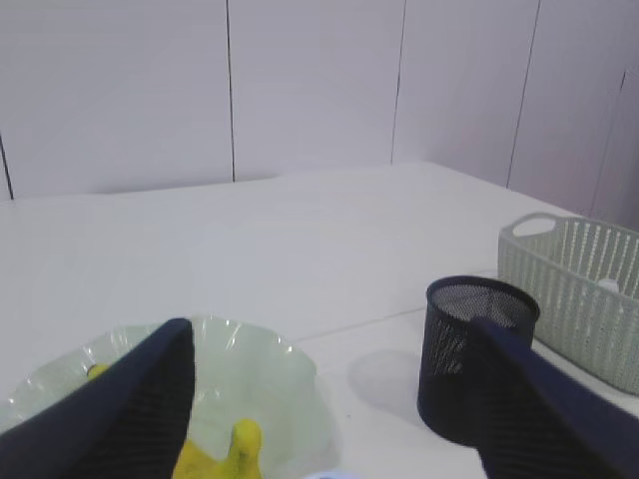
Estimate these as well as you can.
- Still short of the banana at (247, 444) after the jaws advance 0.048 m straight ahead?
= yes
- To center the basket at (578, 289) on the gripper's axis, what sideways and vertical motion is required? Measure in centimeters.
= right 22.8 and down 14.2
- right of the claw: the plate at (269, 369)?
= no
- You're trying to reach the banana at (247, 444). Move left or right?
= left
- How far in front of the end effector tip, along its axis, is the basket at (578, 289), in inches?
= 11.5
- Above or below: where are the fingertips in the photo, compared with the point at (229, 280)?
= below
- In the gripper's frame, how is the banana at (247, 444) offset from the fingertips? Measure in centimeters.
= left 4.1, down 12.8 and forward 9.9
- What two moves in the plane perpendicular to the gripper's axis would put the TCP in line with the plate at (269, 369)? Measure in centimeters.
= left 4.6 and down 18.8
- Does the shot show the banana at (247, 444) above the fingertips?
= no
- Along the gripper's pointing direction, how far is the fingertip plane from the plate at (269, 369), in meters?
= 0.237
